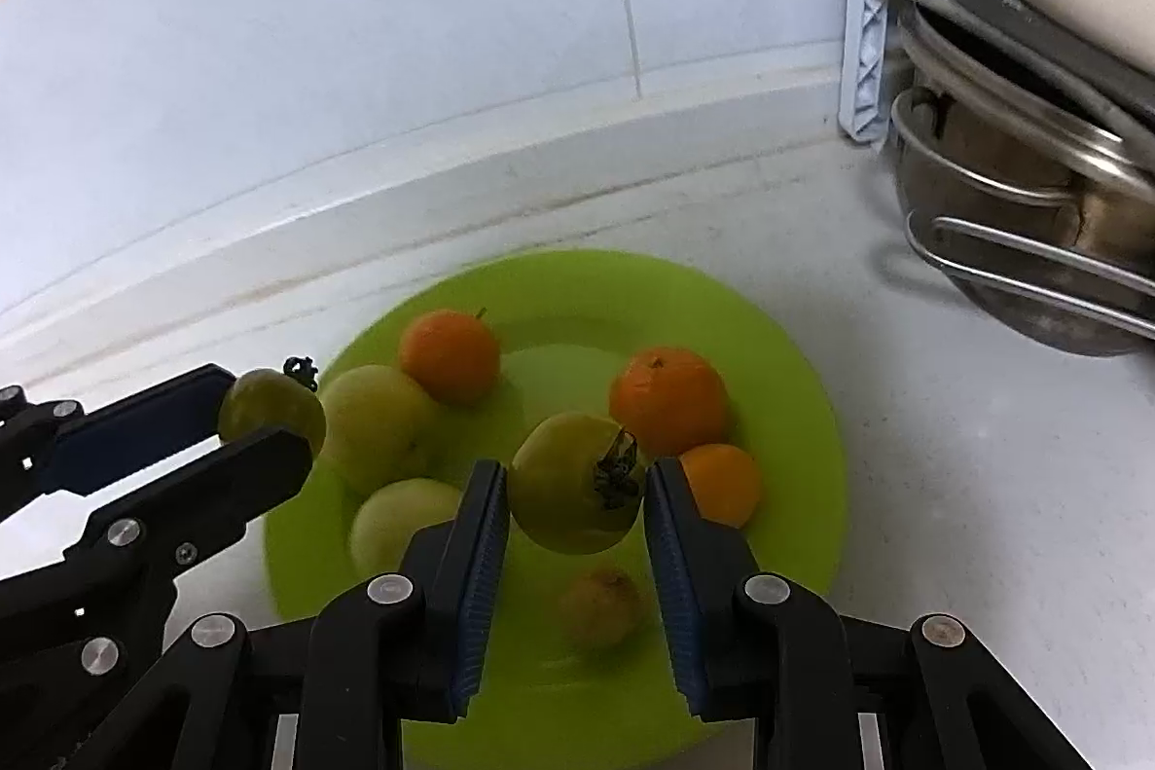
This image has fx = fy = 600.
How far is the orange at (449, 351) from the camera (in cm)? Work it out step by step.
Real size ≈ 4.1 cm
Endpoints: (416, 318), (489, 391)
Size in the image = √((489 - 416)² + (391 - 318)²) = 103 px
Distance from the camera = focal length × real size / size in the image = 600 × 4.1 / 103 = 23.9 cm
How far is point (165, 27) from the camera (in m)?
0.224
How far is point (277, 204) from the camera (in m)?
0.311
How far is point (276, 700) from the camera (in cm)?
6.2
